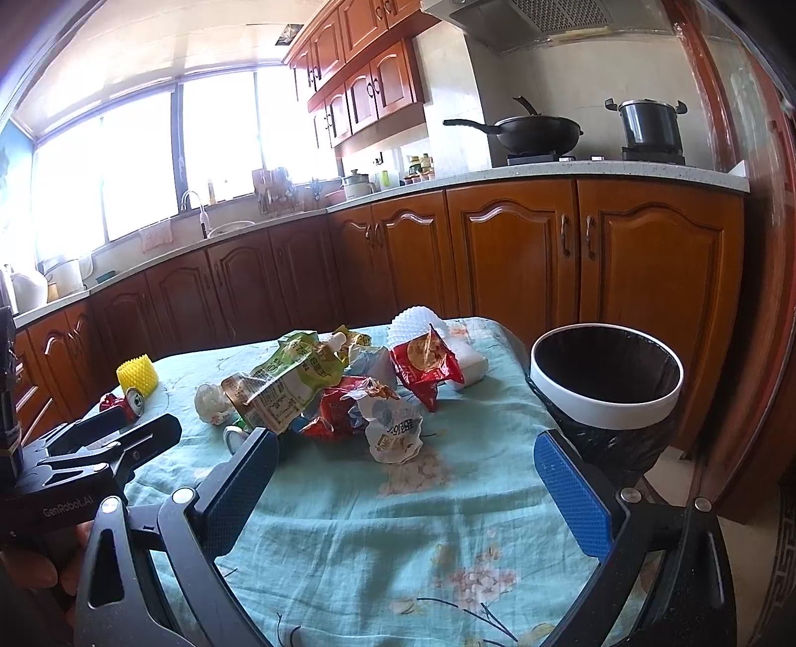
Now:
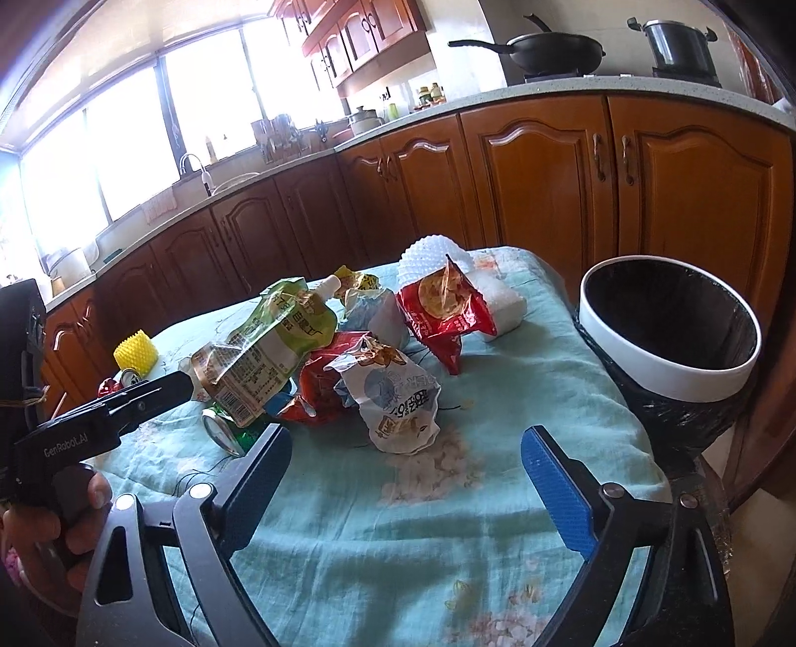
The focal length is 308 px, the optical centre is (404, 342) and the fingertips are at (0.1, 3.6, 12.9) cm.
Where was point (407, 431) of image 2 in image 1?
[397, 448]
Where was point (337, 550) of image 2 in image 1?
[349, 524]
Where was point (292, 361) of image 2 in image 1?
[308, 394]
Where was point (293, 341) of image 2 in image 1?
[309, 379]
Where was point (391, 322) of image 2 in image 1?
[385, 372]
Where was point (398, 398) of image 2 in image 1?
[394, 421]
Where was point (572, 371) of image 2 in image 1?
[520, 410]
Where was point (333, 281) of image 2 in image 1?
[340, 337]
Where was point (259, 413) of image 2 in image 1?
[280, 431]
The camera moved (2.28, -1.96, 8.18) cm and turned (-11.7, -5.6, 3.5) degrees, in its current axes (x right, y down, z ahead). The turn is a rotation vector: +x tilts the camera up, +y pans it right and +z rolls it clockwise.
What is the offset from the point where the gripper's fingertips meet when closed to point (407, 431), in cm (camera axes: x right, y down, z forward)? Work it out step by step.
Same point in image 1: (397, 448)
Lens distortion: small
Corrected for the turn = (397, 448) rotated by (11.7, 5.6, -3.5) degrees = (431, 381)
Parallax in y = 381 − 431 = -50 px
Pixels from centre = 381 − 342 = 39 px
Depth = (focal length × move down − pixels from centre × move ahead) ÷ parallax = (308 × (-1.96) − 39 × 8.18) ÷ (-50) = (-603.68 − 319.02) ÷ (-50) = -922.7 ÷ (-50) = 18.5 cm
Right of the camera ≈ 0.2 cm
Down from the camera ≈ 5.5 cm
From the fingertips = (right, down, depth) − fingertips = (0.2, 5.5, 18.5) − (0.1, 3.6, 12.9) = (0.1, 1.9, 5.6) cm
Between the fingers? no
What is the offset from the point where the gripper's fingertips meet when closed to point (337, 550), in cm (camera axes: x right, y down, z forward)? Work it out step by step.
Same point in image 1: (349, 524)
Lens distortion: significant, but it mostly cancels in the depth
Corrected for the turn = (349, 524) rotated by (11.7, 5.6, -3.5) degrees = (391, 448)
Parallax in y = 448 − 550 = -102 px
Pixels from centre = 448 − 342 = 106 px
Depth = (focal length × move down − pixels from centre × move ahead) ÷ parallax = (308 × (-1.96) − 106 × 8.18) ÷ (-102) = (-603.68 − 867.08) ÷ (-102) = -1470.76 ÷ (-102) = 14.4 cm
Right of the camera ≈ -3.9 cm
Down from the camera ≈ 11.9 cm
From the fingertips = (right, down, depth) − fingertips = (-3.9, 11.9, 14.4) − (0.1, 3.6, 12.9) = (-4.0, 8.3, 1.5) cm
Between the fingers? no
